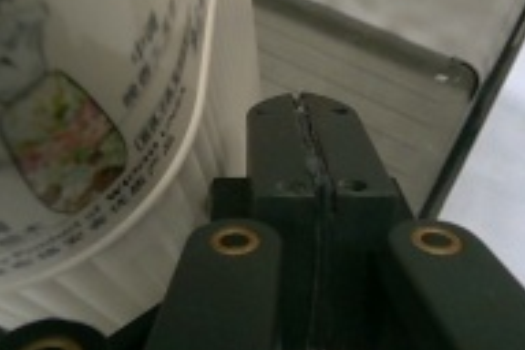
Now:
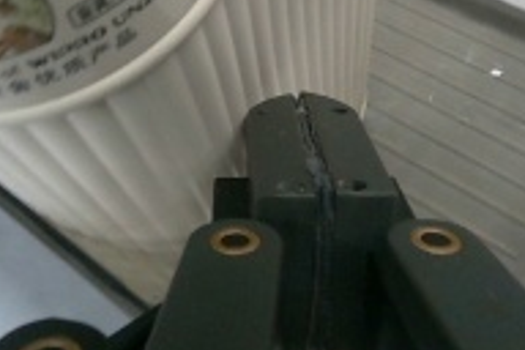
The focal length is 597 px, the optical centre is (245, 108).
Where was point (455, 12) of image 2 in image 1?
[316, 30]
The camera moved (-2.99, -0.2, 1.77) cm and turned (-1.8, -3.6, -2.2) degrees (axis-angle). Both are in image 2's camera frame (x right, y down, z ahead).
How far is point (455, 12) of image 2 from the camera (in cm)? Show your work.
Same point in image 1: (316, 30)
Lens distortion: small
Without the rotation = (316, 30) rotated by (1.8, 3.6, 2.2) degrees = (358, 14)
Shift in x = 358 − 455 = -97 px
Pixels from centre = 358 − 245 = 113 px
Depth = (focal length × move right − pixels from centre × move ahead) ÷ shift = (597 × (-2.99) − 113 × 1.77) ÷ (-97) = (-1785.03 − 200.01) ÷ (-97) = -1985.04 ÷ (-97) = 20.5 cm
